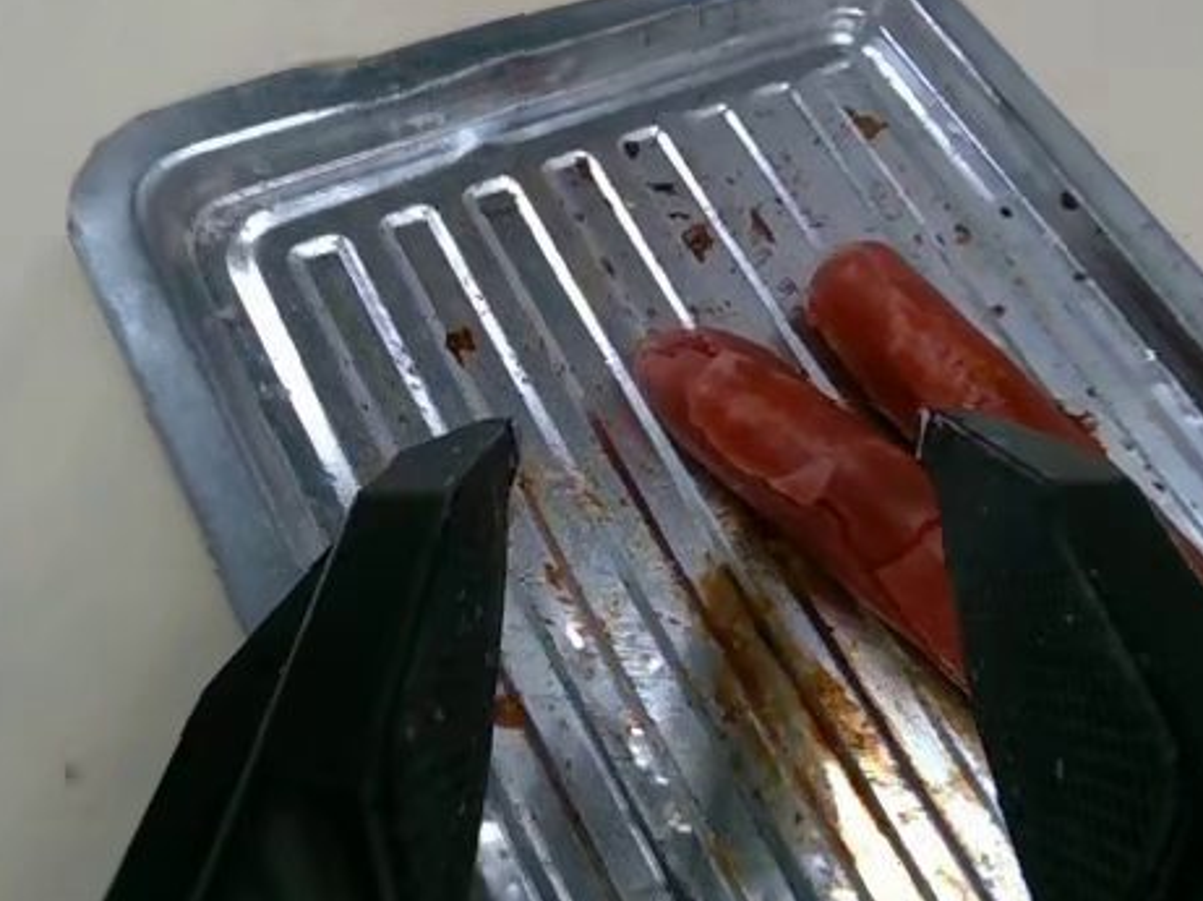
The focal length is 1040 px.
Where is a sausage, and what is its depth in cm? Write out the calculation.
Position in the image: (852, 497)
Endpoints: (785, 533), (875, 428)
Apparent span = √((875 − 785)² + (533 − 428)²) = 138 px
True span ≈ 1.7 cm
Distance from the camera = focal length × true span / apparent span = 1040 × 1.7 / 138 = 12.8 cm
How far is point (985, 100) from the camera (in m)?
0.169
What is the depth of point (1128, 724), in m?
0.061
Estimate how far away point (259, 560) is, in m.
0.109
